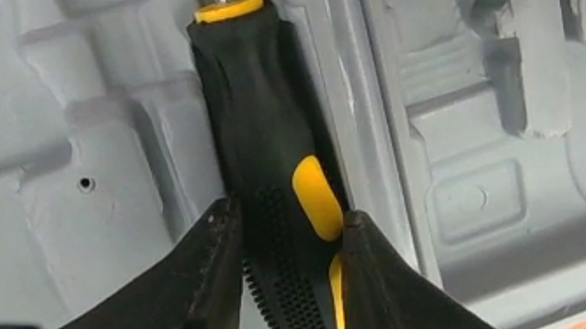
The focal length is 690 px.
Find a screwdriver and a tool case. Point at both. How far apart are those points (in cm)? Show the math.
Screwdriver: at (263, 128), depth ~ 13.6 cm
Tool case: at (571, 51), depth ~ 16.2 cm
Difference in the image plane ~ 7.4 cm
Depth difference = 16.2 - 13.6 = 2.6 cm
Distance = sqrt(difference in the image plane**2 + depth difference**2) = sqrt(7.4**2 + 2.6**2) = 7.8 cm
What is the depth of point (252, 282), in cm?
14.8
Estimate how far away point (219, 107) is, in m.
0.138
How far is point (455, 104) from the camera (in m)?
0.162
